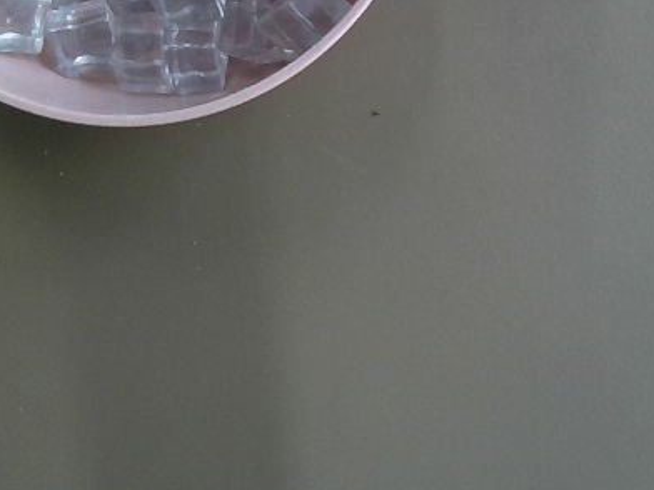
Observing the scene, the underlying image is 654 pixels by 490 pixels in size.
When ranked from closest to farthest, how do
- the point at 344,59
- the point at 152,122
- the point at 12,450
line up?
1. the point at 152,122
2. the point at 344,59
3. the point at 12,450

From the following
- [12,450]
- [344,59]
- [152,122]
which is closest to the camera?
[152,122]

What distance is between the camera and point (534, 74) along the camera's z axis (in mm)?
333

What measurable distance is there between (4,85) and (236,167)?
11.1 cm

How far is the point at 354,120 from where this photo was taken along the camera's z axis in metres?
0.341

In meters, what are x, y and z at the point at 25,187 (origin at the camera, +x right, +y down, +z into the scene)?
(-0.135, -0.026, 0.353)

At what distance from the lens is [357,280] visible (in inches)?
13.68

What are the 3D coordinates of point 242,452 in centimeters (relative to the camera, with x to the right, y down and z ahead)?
(-3.8, 9.4, 35.8)

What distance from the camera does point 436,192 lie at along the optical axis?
34.1 centimetres

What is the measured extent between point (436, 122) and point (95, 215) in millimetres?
158

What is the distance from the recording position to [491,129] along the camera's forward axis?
337mm

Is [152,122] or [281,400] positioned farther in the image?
[281,400]

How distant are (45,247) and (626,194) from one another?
26.1cm

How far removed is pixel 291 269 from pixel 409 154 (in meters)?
0.074

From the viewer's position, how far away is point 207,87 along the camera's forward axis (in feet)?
0.976

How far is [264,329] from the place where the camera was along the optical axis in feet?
1.156

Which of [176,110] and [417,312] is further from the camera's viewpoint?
[417,312]

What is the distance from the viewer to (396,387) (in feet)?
1.151

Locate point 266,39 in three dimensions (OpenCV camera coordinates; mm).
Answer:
(-22, -76, 281)

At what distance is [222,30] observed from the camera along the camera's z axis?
28.6cm

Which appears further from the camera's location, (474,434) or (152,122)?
(474,434)

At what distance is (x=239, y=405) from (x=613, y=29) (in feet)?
0.778

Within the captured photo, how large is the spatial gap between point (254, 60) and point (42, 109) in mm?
78
